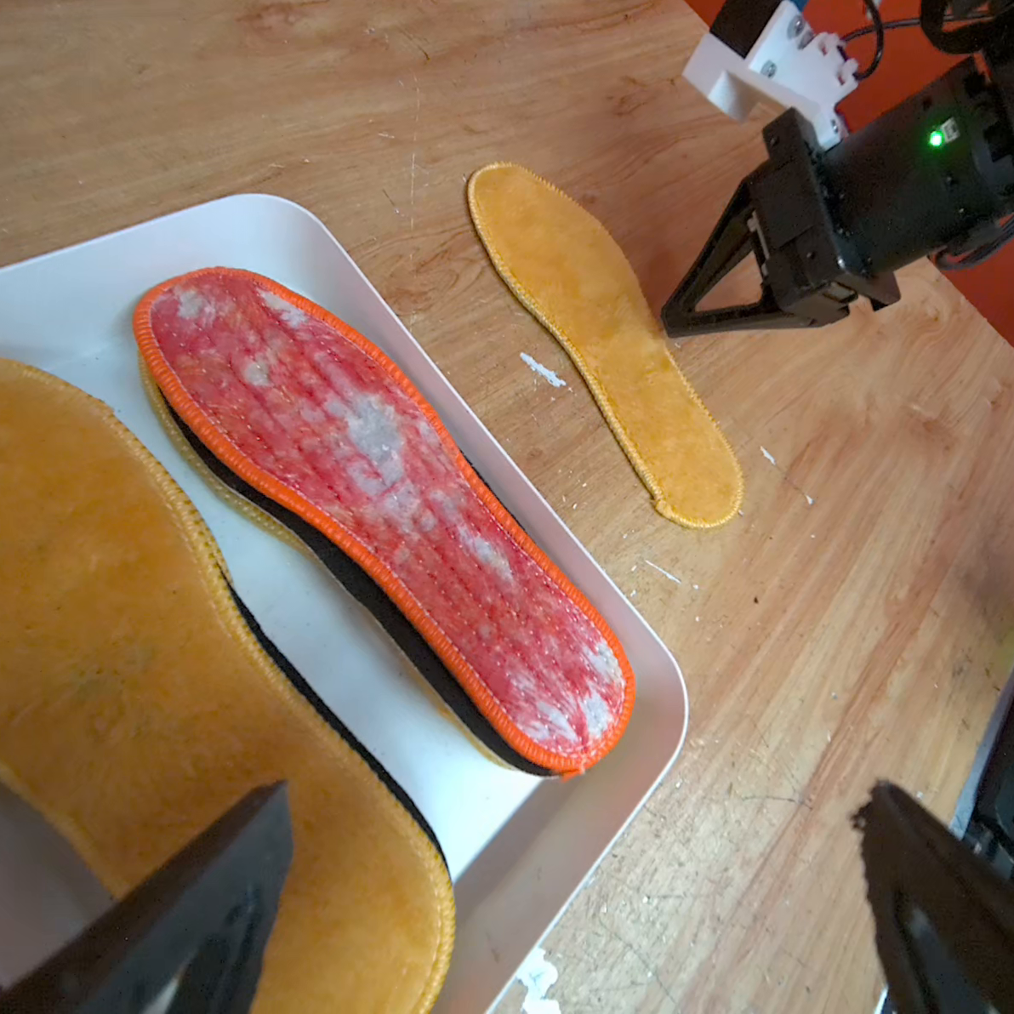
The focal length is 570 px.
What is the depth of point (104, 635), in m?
0.163
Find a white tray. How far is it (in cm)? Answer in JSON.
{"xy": [527, 831], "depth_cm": 21.3}
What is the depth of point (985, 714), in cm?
31.3
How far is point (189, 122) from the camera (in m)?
0.283
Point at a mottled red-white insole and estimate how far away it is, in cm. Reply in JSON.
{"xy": [306, 409], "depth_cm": 21.9}
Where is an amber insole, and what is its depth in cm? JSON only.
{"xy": [45, 622], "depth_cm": 16.0}
